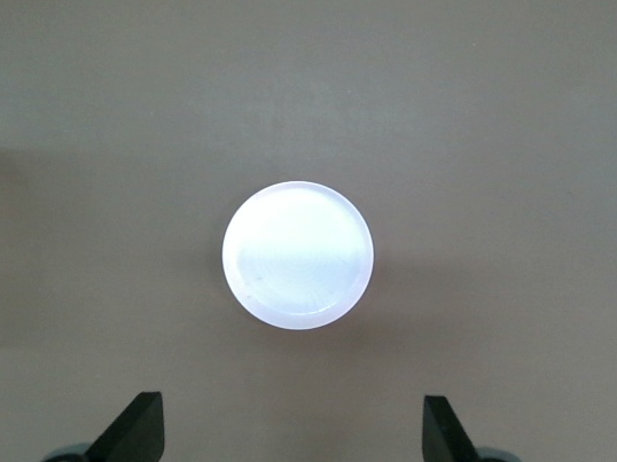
Taking 0.2 metres as the threshold, is the plate at column 298, row 255 beyond it from the camera? Reply YES or NO.
YES
Work out how far the surface at column 26, row 436 is from the plate at column 298, row 255. Roughly is fine.
Somewhere around 0.45 metres.
How far into the scene is the surface at column 197, row 203, counting from the camera? Roughly is fine.
About 0.56 metres from the camera.
